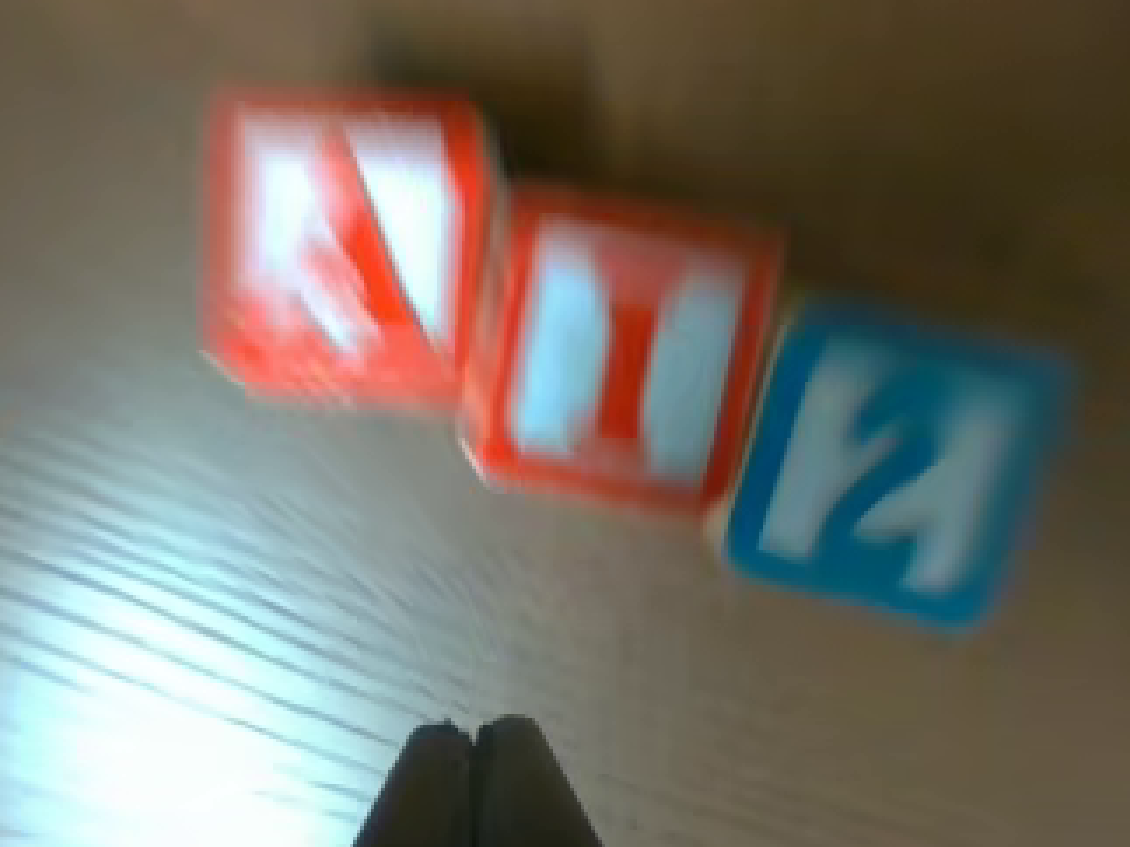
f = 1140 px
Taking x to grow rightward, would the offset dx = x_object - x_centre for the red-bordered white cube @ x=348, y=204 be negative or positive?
negative

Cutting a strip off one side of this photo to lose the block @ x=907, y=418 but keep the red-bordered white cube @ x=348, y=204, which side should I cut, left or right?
right

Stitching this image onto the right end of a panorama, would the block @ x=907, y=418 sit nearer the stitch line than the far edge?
no

